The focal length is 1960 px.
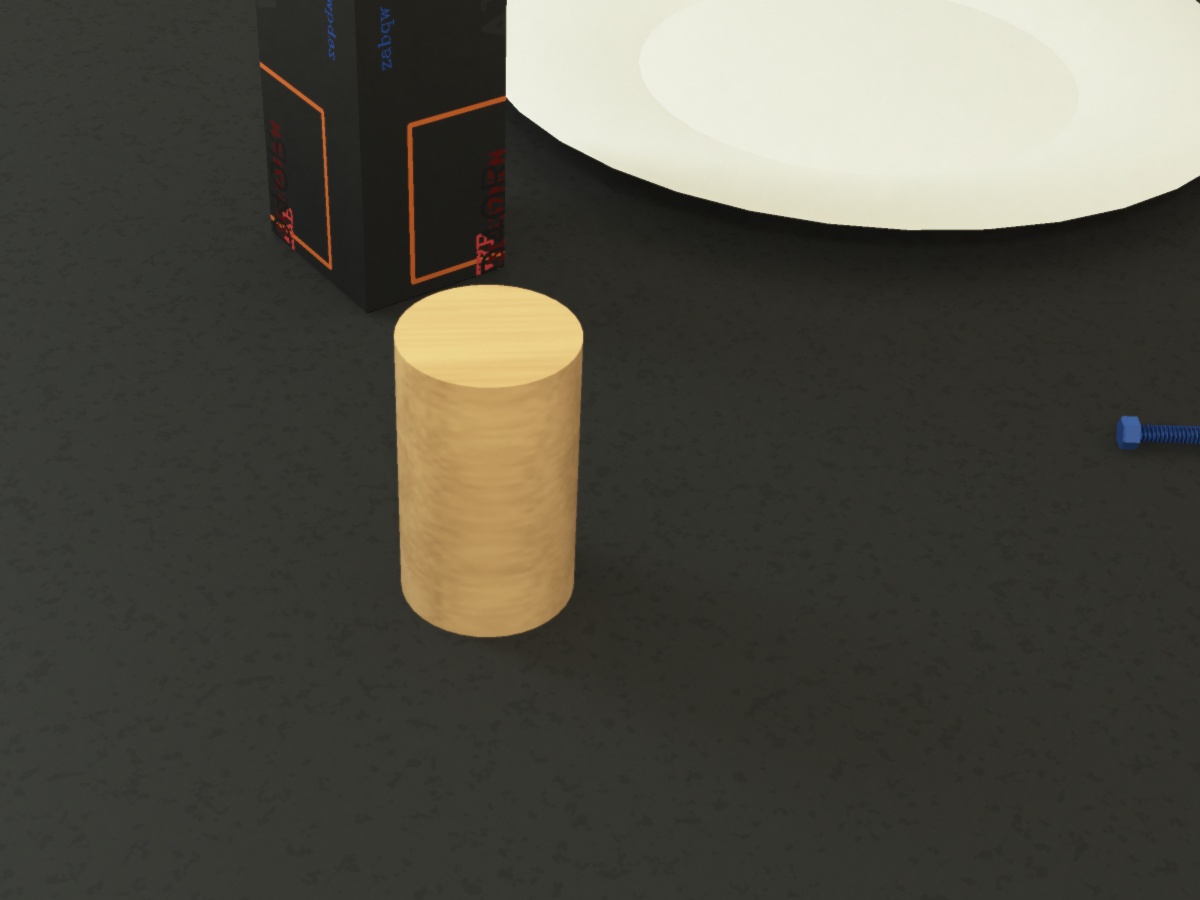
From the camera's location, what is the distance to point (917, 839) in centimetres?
33.1

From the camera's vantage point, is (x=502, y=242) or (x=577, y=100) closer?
(x=502, y=242)

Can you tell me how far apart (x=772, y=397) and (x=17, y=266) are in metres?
0.184

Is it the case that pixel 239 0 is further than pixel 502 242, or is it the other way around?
pixel 239 0

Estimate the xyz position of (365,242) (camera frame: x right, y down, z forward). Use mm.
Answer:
(-53, -47, 446)

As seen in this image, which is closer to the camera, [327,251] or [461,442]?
[461,442]

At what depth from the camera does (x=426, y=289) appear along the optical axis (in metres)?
0.464

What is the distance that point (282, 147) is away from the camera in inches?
18.27

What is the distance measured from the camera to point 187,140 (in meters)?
0.524

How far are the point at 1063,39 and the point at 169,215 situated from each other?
0.271 m

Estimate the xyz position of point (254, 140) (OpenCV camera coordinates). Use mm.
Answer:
(-93, -83, 525)

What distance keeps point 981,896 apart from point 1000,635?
0.066 meters

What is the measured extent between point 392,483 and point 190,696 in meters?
0.072

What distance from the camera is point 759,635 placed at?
372 mm

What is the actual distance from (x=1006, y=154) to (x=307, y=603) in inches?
9.82

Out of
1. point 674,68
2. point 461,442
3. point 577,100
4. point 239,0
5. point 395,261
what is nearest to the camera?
point 461,442

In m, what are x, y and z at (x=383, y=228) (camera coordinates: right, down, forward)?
(-0.049, -0.051, 0.447)

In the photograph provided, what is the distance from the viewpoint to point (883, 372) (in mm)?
446

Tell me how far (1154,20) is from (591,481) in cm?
27.5

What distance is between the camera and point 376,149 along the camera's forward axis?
43.4 cm

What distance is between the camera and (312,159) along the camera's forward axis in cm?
45.3

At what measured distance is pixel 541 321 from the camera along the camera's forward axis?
35.2 centimetres

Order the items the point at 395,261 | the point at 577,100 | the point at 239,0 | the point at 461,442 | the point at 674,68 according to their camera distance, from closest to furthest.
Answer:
1. the point at 461,442
2. the point at 395,261
3. the point at 577,100
4. the point at 674,68
5. the point at 239,0
